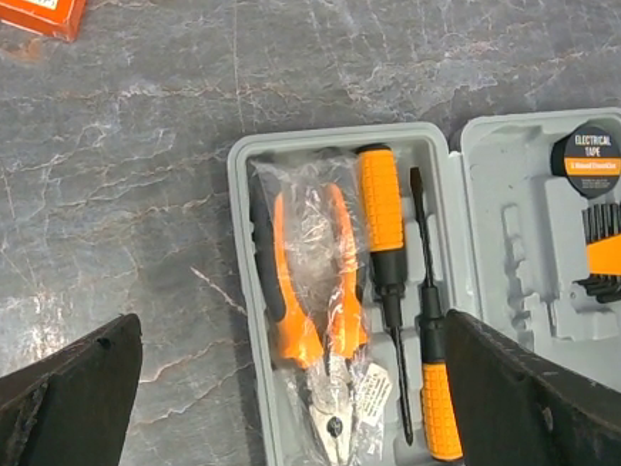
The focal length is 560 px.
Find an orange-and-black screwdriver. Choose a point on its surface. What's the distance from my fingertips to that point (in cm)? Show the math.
Where the fingertips would meet: at (291, 332), depth: about 14.9 cm
Orange-and-black screwdriver: at (381, 191), depth: about 29.2 cm
Forward = object depth - fingertip depth = 29.2 - 14.9 = 14.3 cm
Right of the fingertips: about 4.5 cm
Down from the fingertips: about -5.4 cm
Total distance = sqrt(forward^2 + right^2 + down^2) = sqrt(14.3^2 + 4.5^2 + (-5.4)^2) = 15.9 cm
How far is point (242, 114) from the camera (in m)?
0.299
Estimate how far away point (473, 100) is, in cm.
33.4
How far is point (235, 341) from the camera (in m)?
0.296
